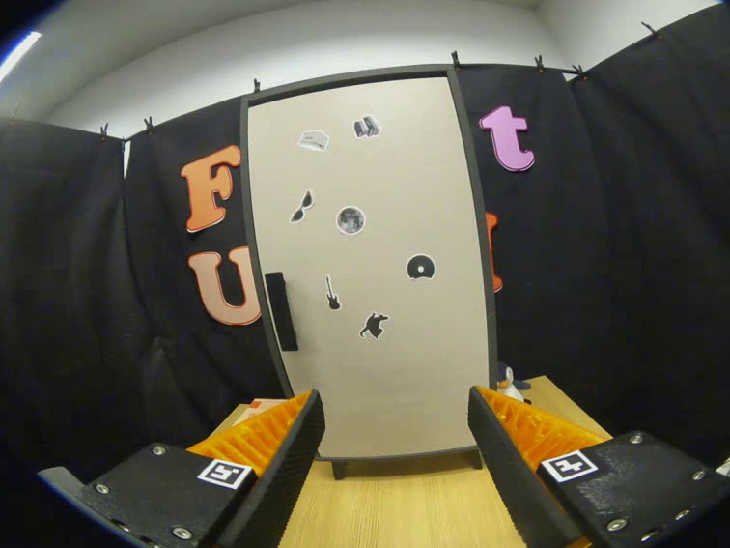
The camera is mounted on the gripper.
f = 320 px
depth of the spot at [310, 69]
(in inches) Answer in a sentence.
The z-distance from the camera to the spot at [310, 69] is 39.1 inches.
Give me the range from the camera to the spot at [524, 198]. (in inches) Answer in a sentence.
From where the picture was taken, the spot at [524, 198] is about 36.3 inches away.
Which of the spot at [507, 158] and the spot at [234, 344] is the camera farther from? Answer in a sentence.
Between the spot at [507, 158] and the spot at [234, 344], the one lying at greater depth is the spot at [234, 344].
